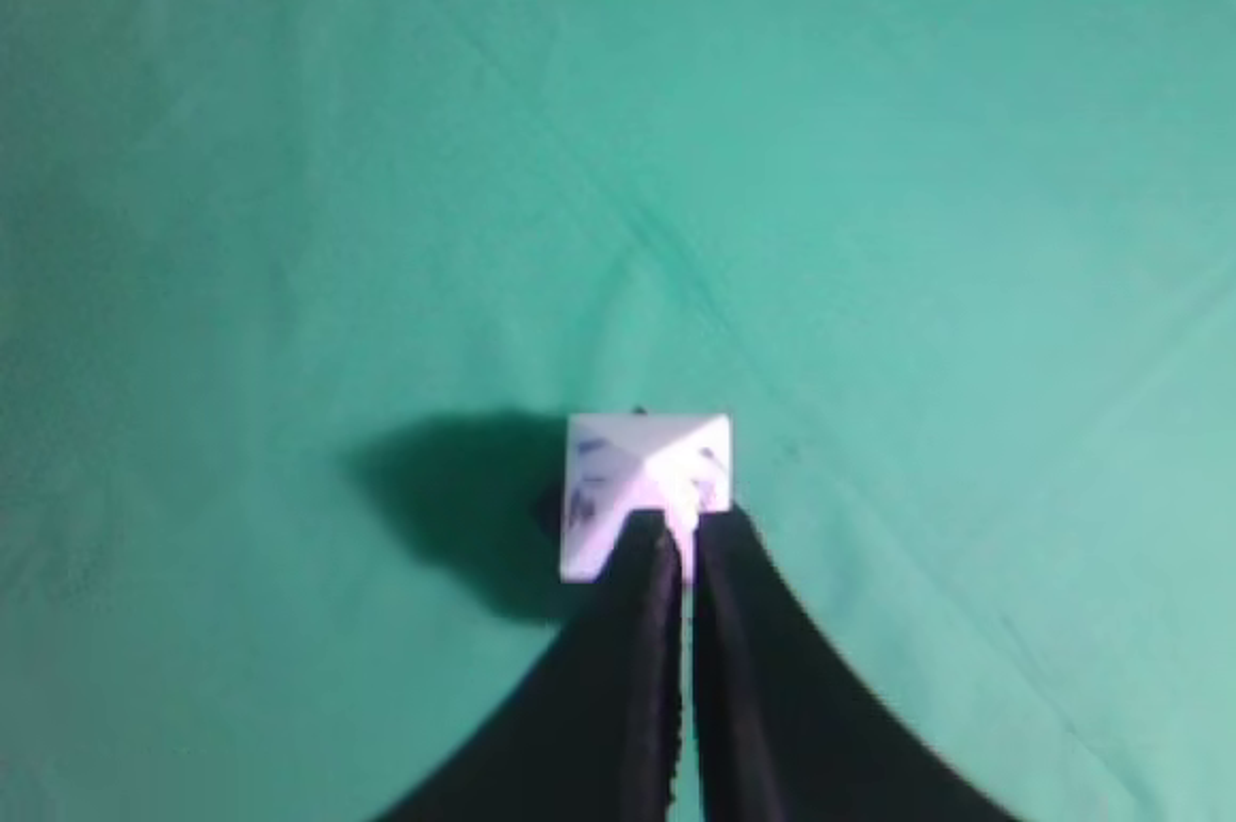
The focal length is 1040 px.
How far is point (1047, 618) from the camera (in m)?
0.436
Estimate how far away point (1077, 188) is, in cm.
51.0
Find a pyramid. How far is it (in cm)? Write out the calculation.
Pixel: (619, 471)
Edge pixels: (563, 498), (732, 498)
Apparent size = 732 - 563 = 169 px
True size: about 6.1 cm
Distance from the camera = focal length * true size / apparent size = 1040 * 6.1 / 169 = 37.5 cm
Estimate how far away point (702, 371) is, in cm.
46.6
